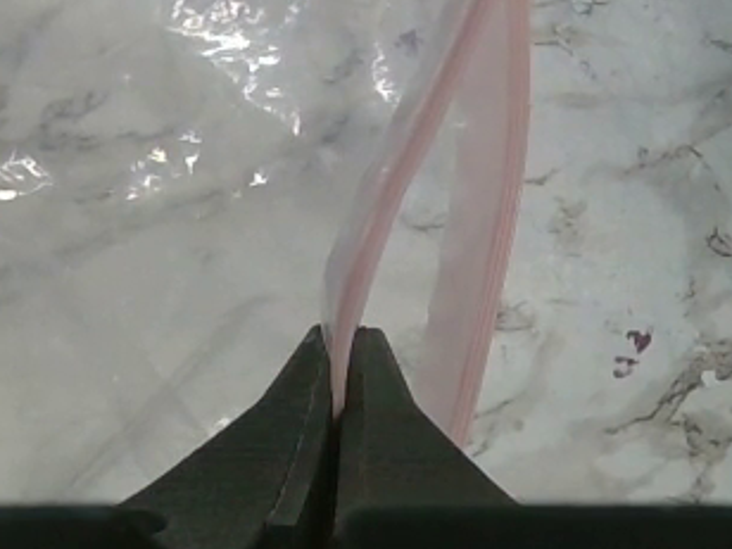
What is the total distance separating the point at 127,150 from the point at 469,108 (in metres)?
0.113

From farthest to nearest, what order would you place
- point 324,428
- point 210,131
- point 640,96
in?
point 640,96 → point 210,131 → point 324,428

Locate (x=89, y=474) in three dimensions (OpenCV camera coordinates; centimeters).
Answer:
(-9.1, 6.6, 31.3)

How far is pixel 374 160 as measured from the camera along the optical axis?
31.0cm

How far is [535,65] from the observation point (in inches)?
12.34

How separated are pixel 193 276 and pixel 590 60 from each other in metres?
0.153

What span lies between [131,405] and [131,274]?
1.73 inches

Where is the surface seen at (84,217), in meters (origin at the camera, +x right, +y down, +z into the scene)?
(-0.089, -0.018, 0.297)

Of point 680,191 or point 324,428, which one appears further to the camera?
point 680,191

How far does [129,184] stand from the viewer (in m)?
0.297

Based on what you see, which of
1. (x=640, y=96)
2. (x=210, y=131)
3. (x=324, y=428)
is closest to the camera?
(x=324, y=428)

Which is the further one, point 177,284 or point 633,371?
point 633,371

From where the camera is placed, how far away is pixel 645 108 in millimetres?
323

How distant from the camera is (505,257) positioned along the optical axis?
32.4cm

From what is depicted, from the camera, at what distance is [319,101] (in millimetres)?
303

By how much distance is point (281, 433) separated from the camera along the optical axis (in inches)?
3.89

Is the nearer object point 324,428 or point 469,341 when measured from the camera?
point 324,428

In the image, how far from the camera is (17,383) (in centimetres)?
30.3

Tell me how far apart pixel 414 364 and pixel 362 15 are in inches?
4.70

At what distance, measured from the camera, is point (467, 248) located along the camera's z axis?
321 mm

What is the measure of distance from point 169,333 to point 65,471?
0.057 metres

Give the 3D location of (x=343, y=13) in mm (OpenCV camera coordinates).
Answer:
(-7, -85, 299)

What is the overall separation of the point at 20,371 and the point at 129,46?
0.110 meters
